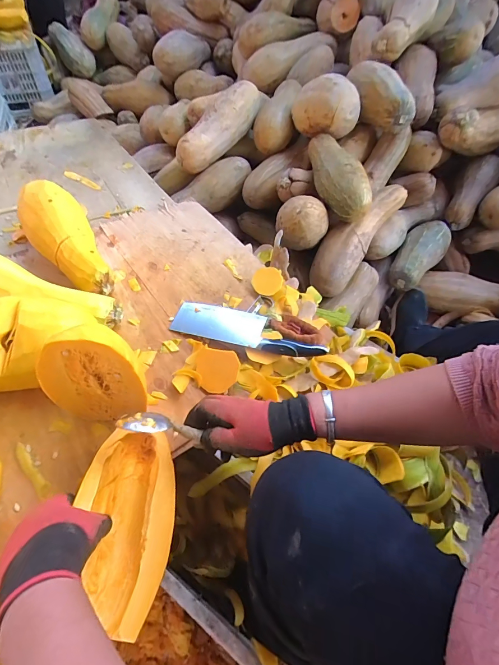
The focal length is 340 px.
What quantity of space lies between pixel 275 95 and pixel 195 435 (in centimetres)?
114.7

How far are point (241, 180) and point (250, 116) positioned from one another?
19.3cm

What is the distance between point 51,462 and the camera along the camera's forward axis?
49.5cm

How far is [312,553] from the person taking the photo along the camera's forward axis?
25.8cm

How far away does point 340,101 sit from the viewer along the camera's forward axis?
880mm

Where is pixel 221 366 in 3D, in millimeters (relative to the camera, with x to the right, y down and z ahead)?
(-48, 57, 568)

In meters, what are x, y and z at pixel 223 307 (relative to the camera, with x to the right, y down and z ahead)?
(-0.051, -0.049, 0.660)

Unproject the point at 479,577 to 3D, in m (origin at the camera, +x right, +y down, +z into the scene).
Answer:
(0.165, 0.175, 0.241)

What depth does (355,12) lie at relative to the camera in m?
1.12

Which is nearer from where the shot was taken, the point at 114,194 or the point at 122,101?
the point at 114,194

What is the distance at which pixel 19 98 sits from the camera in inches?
63.10

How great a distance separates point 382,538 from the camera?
269 mm

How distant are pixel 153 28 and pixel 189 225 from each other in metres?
1.36

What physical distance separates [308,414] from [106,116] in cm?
169.0

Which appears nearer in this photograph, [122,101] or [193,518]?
[193,518]

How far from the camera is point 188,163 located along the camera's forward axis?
0.98 meters

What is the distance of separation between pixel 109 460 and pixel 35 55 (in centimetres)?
201.1

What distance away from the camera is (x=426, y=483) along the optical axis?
485 millimetres

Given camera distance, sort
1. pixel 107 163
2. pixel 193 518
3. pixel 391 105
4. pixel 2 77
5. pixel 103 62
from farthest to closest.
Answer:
pixel 103 62 → pixel 2 77 → pixel 107 163 → pixel 391 105 → pixel 193 518

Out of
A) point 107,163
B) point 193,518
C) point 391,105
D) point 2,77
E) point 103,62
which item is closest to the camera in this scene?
point 193,518

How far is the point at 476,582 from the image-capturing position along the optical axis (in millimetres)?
239

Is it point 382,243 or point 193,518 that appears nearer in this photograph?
point 193,518

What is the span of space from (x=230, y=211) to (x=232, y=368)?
0.68 meters
